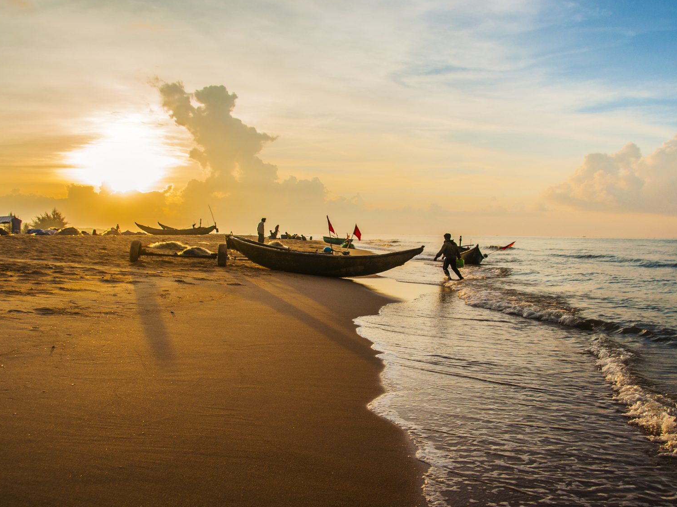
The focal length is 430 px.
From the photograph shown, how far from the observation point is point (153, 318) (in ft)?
23.3

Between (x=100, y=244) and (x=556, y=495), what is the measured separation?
25.5 metres

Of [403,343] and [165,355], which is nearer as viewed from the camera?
[165,355]

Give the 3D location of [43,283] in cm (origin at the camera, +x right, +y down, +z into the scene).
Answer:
(-591, 62, 920)

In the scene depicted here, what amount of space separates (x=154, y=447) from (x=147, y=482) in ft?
1.43

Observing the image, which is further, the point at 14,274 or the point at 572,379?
the point at 14,274

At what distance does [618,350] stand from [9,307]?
9662 millimetres

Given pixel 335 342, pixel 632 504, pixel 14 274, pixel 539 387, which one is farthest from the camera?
pixel 14 274

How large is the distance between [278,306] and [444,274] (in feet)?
50.8

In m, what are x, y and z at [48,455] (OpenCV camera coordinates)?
(-1.79, 1.27, 2.85)

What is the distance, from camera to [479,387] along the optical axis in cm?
492

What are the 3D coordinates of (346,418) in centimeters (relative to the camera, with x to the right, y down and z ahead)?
(8, 148, 385)

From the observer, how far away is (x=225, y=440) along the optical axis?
10.6 feet

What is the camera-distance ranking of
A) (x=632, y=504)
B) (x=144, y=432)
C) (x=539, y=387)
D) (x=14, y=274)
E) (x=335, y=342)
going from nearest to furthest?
(x=632, y=504), (x=144, y=432), (x=539, y=387), (x=335, y=342), (x=14, y=274)

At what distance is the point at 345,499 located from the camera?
260 cm

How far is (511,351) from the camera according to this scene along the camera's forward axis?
6.84 meters

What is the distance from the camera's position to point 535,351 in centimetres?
691

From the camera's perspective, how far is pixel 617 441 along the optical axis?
3618mm

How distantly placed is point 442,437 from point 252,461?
159cm

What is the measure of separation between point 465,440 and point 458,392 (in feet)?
3.98

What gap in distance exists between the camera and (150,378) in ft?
14.6

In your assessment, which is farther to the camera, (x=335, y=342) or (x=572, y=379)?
(x=335, y=342)

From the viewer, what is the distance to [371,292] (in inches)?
548
